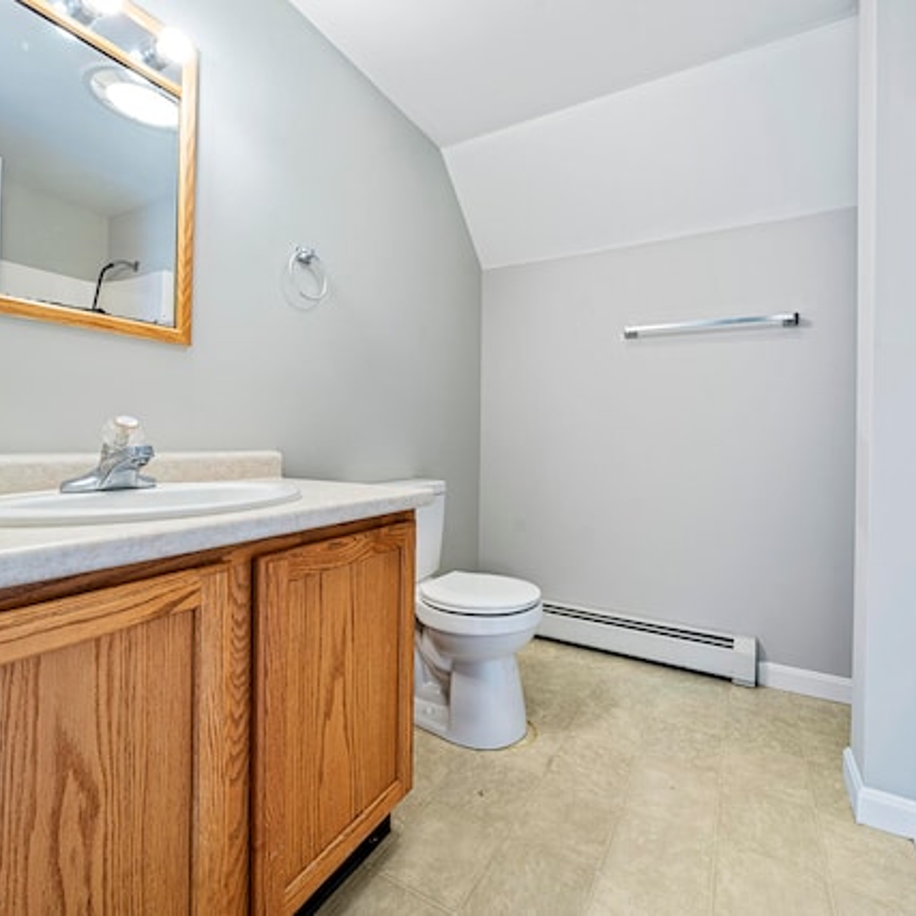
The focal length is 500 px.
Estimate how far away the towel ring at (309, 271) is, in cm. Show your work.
Edge pixels: (300, 245), (312, 304)
Actual size ≈ 19.0 cm
Size in the image = √((312 − 300)² + (304 − 245)²) = 60 px
Distance from the camera = focal length × actual size ÷ size in the image = 500 × 19.0 ÷ 60 = 158.3 cm
